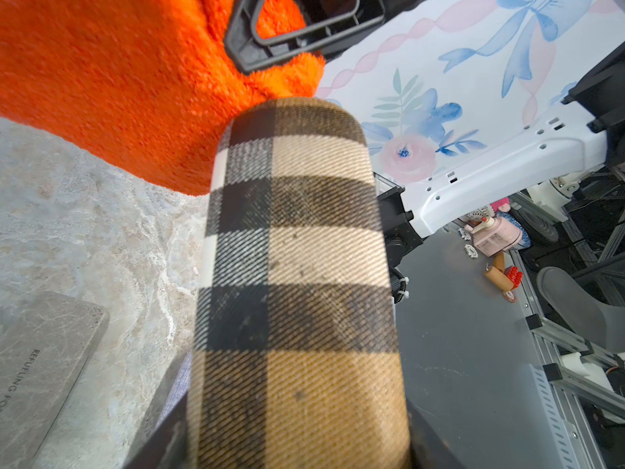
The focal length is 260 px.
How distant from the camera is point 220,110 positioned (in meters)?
0.10

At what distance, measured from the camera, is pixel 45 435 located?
0.659 feet

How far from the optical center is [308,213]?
0.08 metres

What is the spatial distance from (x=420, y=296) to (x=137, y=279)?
48.6 centimetres

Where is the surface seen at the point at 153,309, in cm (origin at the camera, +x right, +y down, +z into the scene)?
(-19.3, 8.5, 30.5)

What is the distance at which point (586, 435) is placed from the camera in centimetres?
53.8

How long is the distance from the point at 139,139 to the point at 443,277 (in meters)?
0.62

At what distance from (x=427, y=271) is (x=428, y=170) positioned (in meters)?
0.26

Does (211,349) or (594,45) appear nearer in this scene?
(211,349)

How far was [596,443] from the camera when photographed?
0.54m

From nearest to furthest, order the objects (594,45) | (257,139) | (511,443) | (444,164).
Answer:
(257,139) → (511,443) → (594,45) → (444,164)

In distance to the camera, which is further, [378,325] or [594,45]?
[594,45]

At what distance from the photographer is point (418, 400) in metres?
0.41

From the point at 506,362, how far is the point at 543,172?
0.42 meters

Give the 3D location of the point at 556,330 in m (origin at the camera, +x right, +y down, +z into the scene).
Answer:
(0.573, 0.214, 0.660)

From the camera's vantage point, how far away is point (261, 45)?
0.10 m

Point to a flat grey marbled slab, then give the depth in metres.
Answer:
(47, 325), 0.226 metres

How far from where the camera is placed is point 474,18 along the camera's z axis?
0.48m
